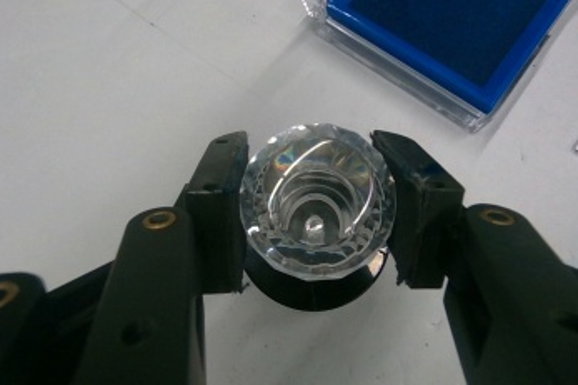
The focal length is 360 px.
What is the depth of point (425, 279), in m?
0.09
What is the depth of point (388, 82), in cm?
16.2
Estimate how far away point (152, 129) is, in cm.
15.8
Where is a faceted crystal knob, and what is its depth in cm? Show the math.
Location: (317, 192)
Endpoints: (317, 124), (317, 279)
Size in the image = 279 - 124 = 155 px
Physical size ≈ 3.9 cm
Distance from the camera = focal length × physical size / size in the image = 360 × 3.9 / 155 = 9.1 cm
